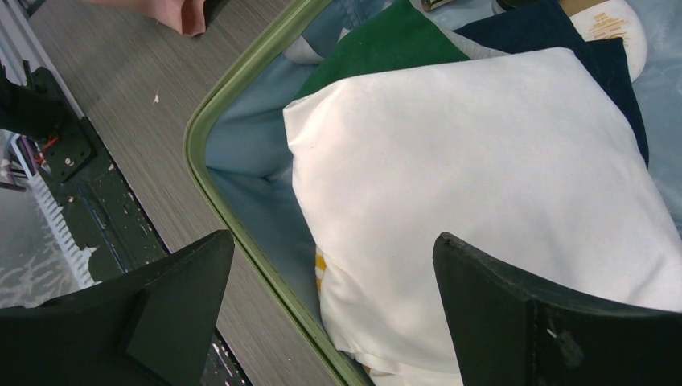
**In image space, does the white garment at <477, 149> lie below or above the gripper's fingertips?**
Above.

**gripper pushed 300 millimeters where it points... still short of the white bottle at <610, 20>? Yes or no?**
No.

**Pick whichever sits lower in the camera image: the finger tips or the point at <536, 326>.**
The point at <536, 326>.

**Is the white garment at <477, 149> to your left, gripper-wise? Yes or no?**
No.

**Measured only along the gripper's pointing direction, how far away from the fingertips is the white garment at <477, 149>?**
About 8.7 centimeters.

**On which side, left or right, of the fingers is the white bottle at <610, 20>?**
Right.

